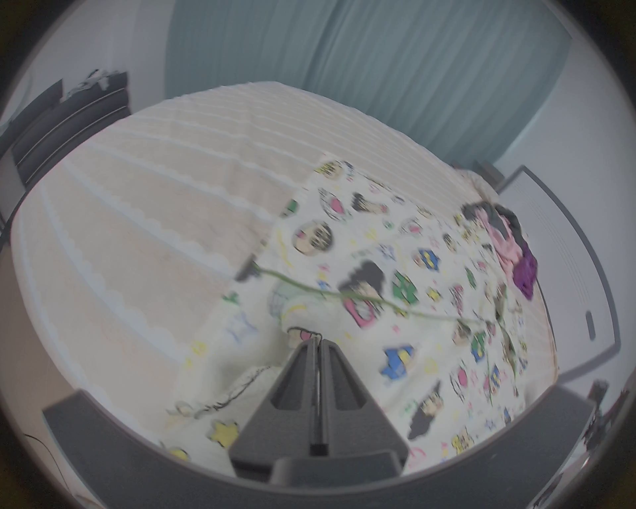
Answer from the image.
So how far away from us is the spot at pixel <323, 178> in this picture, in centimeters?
26.1 cm
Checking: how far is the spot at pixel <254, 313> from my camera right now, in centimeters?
12.6 cm
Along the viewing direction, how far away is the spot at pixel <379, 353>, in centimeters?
13.5 cm
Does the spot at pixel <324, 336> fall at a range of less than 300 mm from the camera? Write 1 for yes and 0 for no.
1
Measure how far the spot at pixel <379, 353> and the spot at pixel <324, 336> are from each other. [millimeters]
54 mm
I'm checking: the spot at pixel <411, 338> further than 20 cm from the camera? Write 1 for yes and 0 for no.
0
